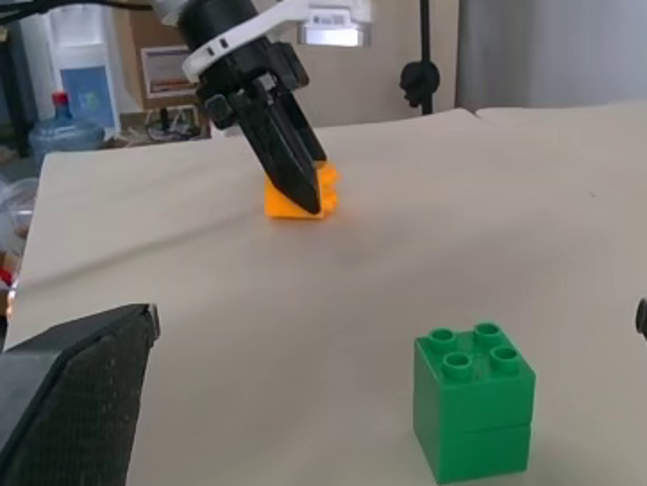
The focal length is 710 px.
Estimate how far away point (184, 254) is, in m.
0.40
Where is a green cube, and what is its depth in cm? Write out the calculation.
Location: (476, 381)
Edge pixels: (470, 332), (480, 476)
Apparent span = √((480 - 470)² + (476 - 332)²) = 144 px
True span ≈ 4.8 cm
Distance from the camera = focal length · true span / apparent span = 710 · 4.8 / 144 = 23.7 cm
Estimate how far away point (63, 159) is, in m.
0.58
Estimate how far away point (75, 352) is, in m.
0.08
